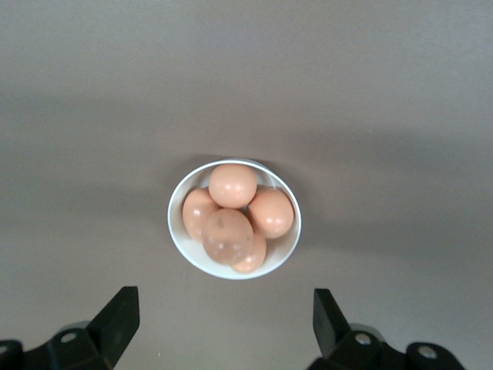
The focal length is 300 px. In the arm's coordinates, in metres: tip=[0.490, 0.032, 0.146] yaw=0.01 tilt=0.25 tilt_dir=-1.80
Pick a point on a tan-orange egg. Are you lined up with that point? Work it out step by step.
Tan-orange egg: at (271, 213)
Spot straight below the gripper: (240, 222)
Gap right in the picture ≈ 0.025 m
Gap up in the picture ≈ 0.001 m
Picture right, in the arm's axes = (cos(yaw), sin(yaw)) = (cos(0.01), sin(0.01)) = (1.000, 0.010)
Picture up, in the arm's axes = (-sin(yaw), cos(yaw)) = (-0.010, 1.000)
Move = gap right × picture right + gap up × picture up = 0.025 × (1.000, 0.010) + 0.001 × (-0.010, 1.000) = (0.025, 0.001) m
Target = tip + move = (0.490, 0.032) + (0.025, 0.001) = (0.515, 0.033) m
Distance to move = √(0.025² + 0.001²) = 0.025 m
Lined up (within 0.02 m)? 0.025 ≥ 0.02, so no
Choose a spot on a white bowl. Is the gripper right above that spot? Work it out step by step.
White bowl: at (280, 248)
Spot straight below the gripper: (240, 222)
Gap right in the picture ≈ 0.035 m
Gap up in the picture ≈ -0.041 m
Picture right, in the arm's axes = (cos(yaw), sin(yaw)) = (cos(0.01), sin(0.01)) = (1.000, 0.010)
Picture up, in the arm's axes = (-sin(yaw), cos(yaw)) = (-0.010, 1.000)
Move = gap right × picture right + gap up × picture up = 0.035 × (1.000, 0.010) + (-0.041) × (-0.010, 1.000) = (0.035, -0.041) m
Target = tip + move = (0.490, 0.032) + (0.035, -0.041) = (0.525, -0.009) m
Distance to move = √(0.035² + (-0.041)²) = 0.054 m
Lined up (within 0.02 m)? 0.054 ≥ 0.02, so no
